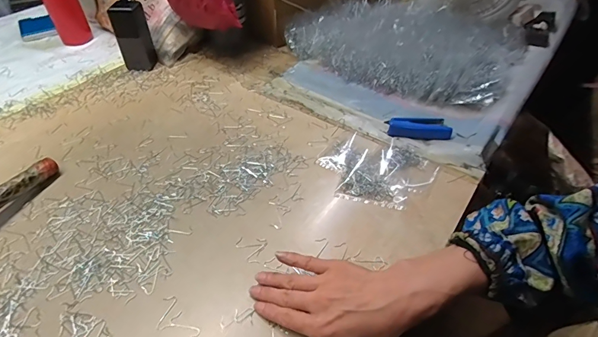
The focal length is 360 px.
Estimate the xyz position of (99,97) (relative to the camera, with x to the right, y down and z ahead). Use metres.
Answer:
(-0.378, -0.135, 0.671)

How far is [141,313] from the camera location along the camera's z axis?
15.10 inches

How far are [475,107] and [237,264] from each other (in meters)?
0.491

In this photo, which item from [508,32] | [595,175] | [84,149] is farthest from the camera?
[595,175]

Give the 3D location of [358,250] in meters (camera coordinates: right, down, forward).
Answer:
(0.072, 0.100, 0.442)

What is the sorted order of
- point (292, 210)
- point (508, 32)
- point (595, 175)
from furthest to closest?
point (595, 175) → point (508, 32) → point (292, 210)

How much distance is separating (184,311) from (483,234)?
0.314 m

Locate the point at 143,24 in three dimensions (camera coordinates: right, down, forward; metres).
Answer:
(-0.309, -0.287, 0.704)

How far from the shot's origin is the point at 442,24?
0.731m

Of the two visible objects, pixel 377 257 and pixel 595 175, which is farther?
pixel 595 175

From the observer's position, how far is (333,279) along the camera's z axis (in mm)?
357

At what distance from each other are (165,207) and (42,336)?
18.6cm

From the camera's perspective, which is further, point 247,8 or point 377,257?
point 247,8

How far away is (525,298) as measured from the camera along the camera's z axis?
33.4cm

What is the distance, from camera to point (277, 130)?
608mm

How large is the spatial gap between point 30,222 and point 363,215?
437mm

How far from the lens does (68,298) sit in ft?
1.292

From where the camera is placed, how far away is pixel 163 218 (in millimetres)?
473

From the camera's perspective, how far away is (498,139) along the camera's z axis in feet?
1.895

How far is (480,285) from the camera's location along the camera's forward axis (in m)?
0.334

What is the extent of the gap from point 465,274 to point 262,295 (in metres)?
0.202

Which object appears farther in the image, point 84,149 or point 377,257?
point 84,149

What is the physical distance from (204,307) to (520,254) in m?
0.315
